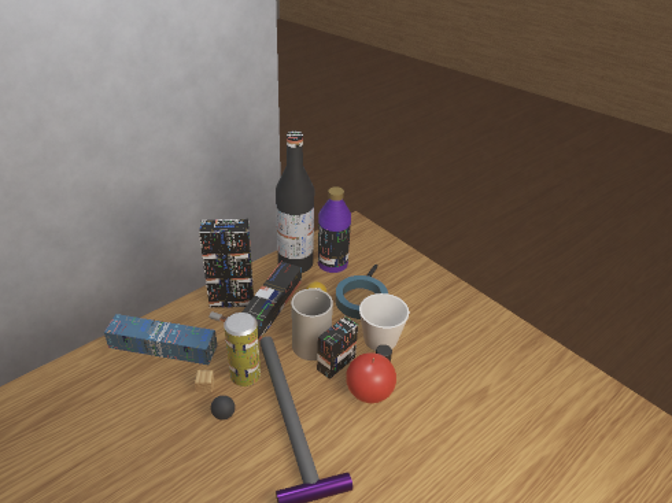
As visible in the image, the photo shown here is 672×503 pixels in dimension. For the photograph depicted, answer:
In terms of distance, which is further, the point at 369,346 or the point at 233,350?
the point at 369,346

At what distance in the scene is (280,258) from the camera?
1238mm

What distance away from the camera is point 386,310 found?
110.8 centimetres

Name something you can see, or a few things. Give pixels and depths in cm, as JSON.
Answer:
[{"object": "can", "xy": [243, 348], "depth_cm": 94.3}, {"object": "ball", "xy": [222, 407], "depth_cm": 92.9}, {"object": "box", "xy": [161, 339], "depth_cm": 102.8}, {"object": "cup", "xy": [383, 315], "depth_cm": 111.5}]

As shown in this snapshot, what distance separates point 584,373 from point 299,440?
0.53 meters

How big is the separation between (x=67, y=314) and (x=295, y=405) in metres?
0.71

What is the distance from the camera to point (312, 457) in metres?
0.89

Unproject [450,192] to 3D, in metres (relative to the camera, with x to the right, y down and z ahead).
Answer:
(0.539, -0.277, 2.846)

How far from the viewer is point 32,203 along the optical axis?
3.929 ft

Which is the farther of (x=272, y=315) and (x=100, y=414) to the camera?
(x=272, y=315)

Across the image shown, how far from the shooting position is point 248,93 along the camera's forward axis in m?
1.44

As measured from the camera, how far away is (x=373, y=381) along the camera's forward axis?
37.21 inches

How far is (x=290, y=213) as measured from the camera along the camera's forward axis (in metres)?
1.15

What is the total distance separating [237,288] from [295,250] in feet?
0.49

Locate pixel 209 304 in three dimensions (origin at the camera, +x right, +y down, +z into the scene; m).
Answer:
(-0.249, 0.105, 1.148)

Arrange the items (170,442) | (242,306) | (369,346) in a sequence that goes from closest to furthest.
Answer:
(170,442)
(369,346)
(242,306)

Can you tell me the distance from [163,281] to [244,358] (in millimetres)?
672

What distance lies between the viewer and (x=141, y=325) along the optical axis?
1.05m
